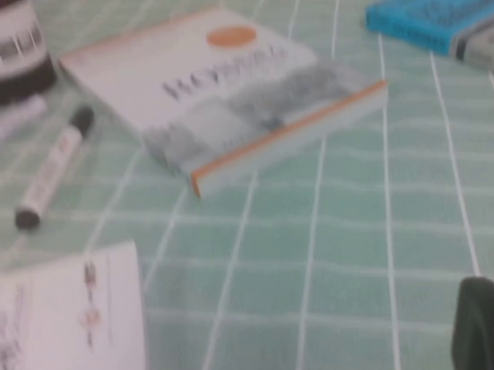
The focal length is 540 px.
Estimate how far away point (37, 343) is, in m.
0.275
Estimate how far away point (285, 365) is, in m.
0.270
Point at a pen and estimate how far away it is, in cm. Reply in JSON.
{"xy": [42, 188], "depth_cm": 38.1}
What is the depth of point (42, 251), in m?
0.348
